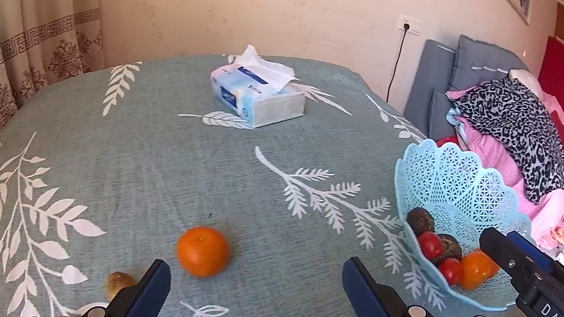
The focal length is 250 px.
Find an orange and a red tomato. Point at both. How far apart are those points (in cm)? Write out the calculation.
Orange: at (202, 248), depth ≈ 17.5 cm
Red tomato: at (428, 241), depth ≈ 18.7 cm
Offset in the image plane ≈ 19.4 cm
Depth offset = 18.7 − 17.5 = 1.2 cm
Straight-line distance = √(offset in the image plane² + depth offset²) = √(19.4² + 1.2²) = 19.4 cm
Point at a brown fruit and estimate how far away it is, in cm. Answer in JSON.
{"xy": [118, 280], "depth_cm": 15.6}
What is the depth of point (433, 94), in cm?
112.4
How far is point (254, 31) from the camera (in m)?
0.947
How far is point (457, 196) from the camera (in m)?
0.256
